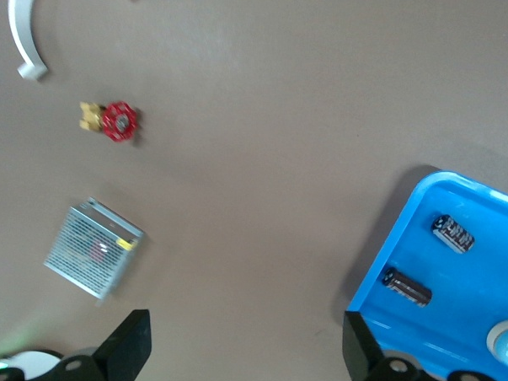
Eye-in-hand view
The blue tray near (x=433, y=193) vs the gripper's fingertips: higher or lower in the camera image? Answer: higher
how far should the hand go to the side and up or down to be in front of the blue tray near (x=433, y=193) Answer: 22.8 cm right, 5.4 cm up
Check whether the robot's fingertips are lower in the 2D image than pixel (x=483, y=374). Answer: no
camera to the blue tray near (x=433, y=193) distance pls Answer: 42.7 cm
